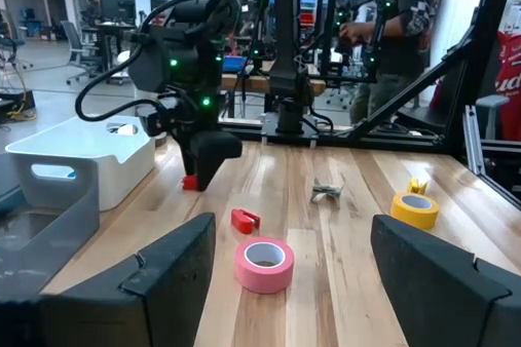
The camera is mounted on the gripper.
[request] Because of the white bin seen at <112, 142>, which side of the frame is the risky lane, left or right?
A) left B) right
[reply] A
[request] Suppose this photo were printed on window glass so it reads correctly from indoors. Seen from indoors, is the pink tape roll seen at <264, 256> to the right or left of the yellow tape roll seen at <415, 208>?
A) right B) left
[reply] B
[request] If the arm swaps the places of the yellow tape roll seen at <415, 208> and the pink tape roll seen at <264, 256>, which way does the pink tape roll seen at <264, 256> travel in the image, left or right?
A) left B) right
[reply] B
